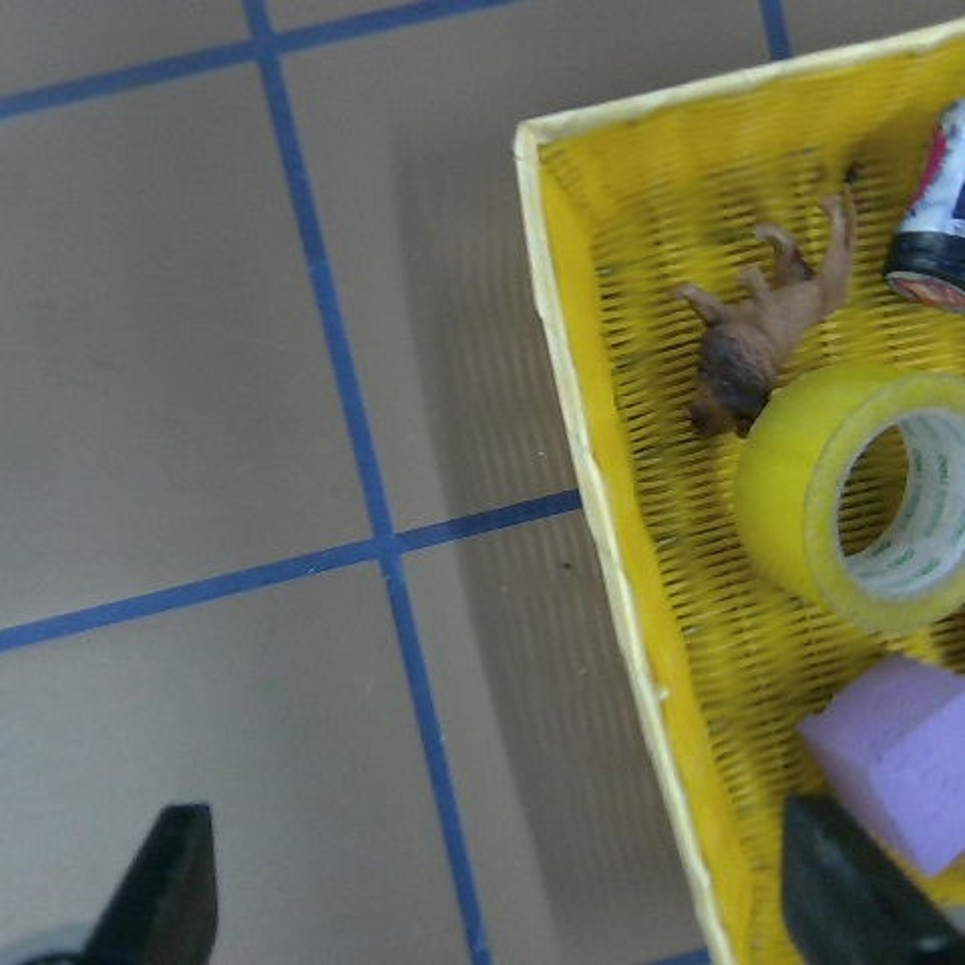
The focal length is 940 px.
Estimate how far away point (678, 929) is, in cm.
47.0
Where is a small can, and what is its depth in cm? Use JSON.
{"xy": [951, 250], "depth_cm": 40.1}
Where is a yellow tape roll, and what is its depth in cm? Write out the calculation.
Position in the image: (929, 561)
Edges: (818, 603), (936, 374)
Apparent size = √((936 - 818)² + (603 - 374)²) = 258 px
True size ≈ 10.5 cm
Depth = focal length × true size / apparent size = 940 × 10.5 / 258 = 38.3 cm
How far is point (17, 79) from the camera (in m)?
0.42
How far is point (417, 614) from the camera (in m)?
0.45
